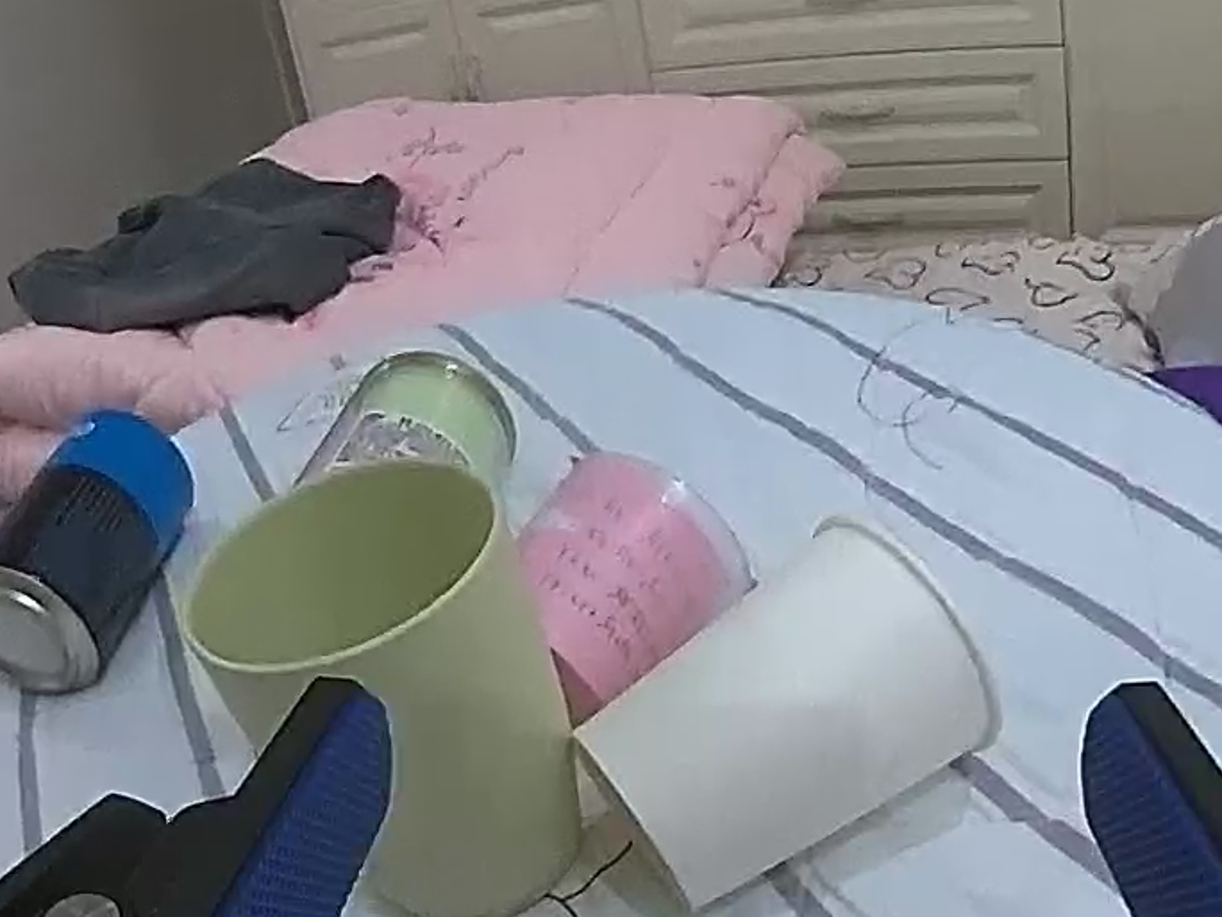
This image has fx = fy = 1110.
(1) Quick one: tapping the pink cup at [636, 562] to move it nearer the white paper cup at [844, 683]. right or left side, as seen in the image?
Solution: left
(2) Does nudging the white paper cup at [844, 683] on its left side, as the camera sees it, move it farther or closer, relative to the pink cup at [636, 562]?
Solution: farther
